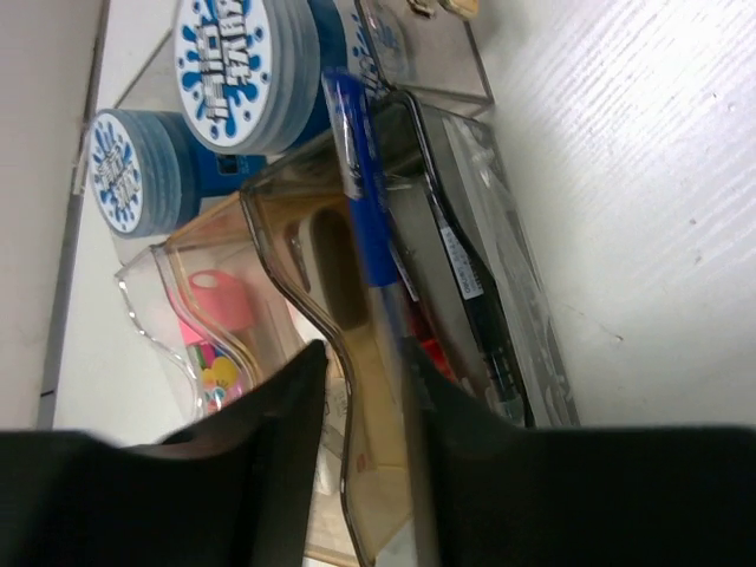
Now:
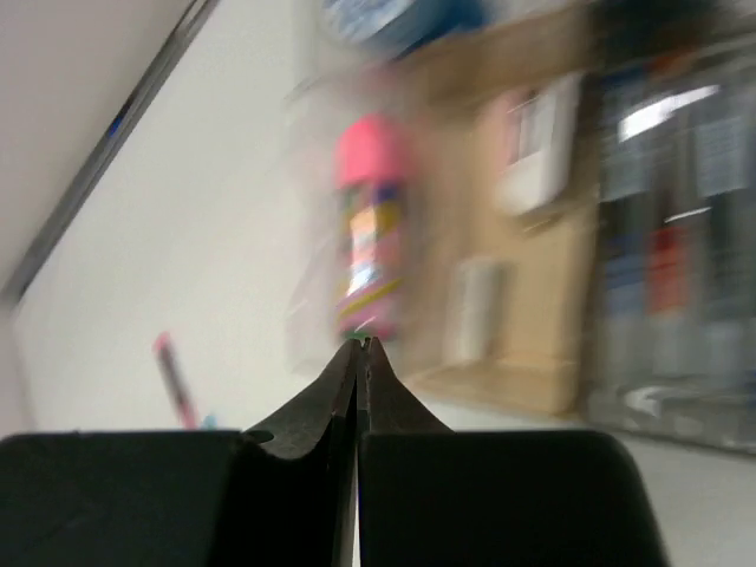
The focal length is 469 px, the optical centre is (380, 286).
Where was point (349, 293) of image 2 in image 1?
hidden
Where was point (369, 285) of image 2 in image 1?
hidden
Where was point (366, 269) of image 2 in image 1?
hidden
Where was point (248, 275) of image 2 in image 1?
[183, 410]
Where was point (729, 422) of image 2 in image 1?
hidden
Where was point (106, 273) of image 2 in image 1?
[92, 418]
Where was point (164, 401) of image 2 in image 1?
hidden
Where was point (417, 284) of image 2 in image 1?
hidden
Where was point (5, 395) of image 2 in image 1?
hidden
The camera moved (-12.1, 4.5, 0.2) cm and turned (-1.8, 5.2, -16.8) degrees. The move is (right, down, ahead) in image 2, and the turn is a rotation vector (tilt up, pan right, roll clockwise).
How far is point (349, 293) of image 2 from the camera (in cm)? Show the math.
Match in image 1: hidden, so can't triangulate
Depth ≈ 26.3 cm
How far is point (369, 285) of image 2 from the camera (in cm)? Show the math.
Match in image 1: hidden, so can't triangulate
Depth ≈ 26.0 cm
